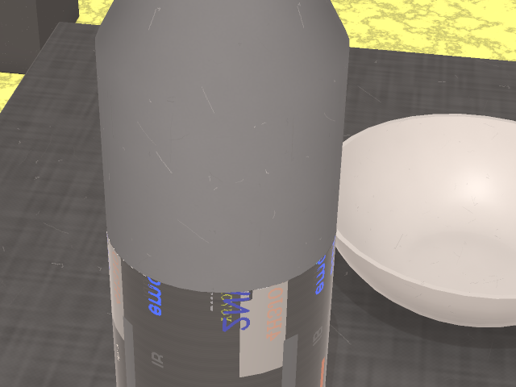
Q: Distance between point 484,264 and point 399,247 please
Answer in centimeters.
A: 5.0
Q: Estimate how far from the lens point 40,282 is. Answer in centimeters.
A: 66.4
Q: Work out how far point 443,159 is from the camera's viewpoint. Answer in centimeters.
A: 72.3
